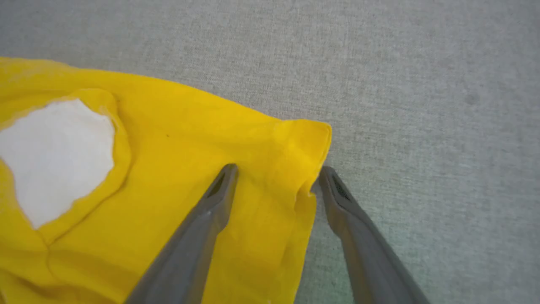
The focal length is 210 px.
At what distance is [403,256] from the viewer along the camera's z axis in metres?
0.089

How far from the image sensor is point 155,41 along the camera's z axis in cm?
12.6

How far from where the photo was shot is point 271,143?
3.93 inches

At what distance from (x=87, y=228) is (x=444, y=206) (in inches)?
6.71

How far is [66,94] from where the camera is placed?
4.42 inches

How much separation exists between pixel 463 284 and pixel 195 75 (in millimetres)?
163

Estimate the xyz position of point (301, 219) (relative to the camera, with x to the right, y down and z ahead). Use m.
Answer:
(0.014, 0.031, 0.093)

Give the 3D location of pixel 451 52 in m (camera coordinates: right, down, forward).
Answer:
(0.100, -0.054, 0.111)

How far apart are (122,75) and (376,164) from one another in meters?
0.142

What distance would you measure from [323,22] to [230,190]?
0.109 meters

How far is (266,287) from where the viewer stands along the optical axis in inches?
3.49

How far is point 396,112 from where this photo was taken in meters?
0.104

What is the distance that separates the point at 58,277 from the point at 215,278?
0.252 ft

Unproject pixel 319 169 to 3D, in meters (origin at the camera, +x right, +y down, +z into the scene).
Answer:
(0.023, 0.008, 0.095)

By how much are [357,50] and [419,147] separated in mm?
61

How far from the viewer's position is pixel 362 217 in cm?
7.5

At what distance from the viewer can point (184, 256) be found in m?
0.061

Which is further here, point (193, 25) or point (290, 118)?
point (193, 25)

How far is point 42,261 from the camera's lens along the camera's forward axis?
96 mm

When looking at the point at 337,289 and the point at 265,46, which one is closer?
the point at 337,289

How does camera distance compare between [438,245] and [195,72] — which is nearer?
[438,245]
